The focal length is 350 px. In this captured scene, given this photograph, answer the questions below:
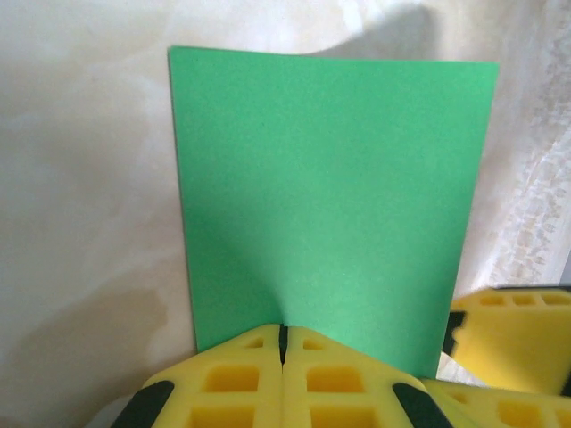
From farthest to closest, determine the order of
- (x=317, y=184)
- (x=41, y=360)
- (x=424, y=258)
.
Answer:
(x=424, y=258)
(x=317, y=184)
(x=41, y=360)

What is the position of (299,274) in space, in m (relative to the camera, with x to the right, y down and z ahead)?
(0.005, 0.014, 0.088)

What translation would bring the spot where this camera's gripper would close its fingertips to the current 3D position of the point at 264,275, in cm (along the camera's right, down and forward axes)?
(-0.4, -2.1, -1.2)

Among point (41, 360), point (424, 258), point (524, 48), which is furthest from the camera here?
point (524, 48)

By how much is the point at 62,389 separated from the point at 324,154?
0.225 ft

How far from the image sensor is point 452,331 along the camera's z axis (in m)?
0.156

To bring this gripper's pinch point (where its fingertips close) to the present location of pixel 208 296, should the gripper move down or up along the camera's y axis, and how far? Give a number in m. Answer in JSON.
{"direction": "up", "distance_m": 0.017}

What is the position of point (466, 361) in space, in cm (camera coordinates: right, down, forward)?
(8.4, 6.5, 15.6)

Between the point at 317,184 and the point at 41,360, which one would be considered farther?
the point at 317,184

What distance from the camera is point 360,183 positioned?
0.288 feet

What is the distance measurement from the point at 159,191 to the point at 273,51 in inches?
1.40

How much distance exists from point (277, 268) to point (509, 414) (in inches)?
3.10

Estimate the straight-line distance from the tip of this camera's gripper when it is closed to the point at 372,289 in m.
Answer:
0.030

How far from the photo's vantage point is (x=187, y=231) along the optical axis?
0.222ft

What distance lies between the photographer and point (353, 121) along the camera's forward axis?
0.268 ft

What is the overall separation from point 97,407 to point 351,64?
87 mm

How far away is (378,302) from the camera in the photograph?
0.104 m

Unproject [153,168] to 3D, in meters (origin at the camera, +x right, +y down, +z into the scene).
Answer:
(-0.022, -0.008, 0.060)

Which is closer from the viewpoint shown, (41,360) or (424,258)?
(41,360)

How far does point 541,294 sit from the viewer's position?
0.501ft

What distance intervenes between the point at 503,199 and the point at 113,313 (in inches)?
8.40

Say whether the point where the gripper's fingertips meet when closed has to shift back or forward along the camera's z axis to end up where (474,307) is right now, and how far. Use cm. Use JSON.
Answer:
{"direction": "forward", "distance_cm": 6.0}

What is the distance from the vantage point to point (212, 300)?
0.076m

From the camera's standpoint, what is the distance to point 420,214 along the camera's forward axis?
0.099 meters

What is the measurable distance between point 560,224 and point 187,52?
43.1 cm

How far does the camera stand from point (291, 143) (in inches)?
2.98

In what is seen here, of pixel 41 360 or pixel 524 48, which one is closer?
pixel 41 360
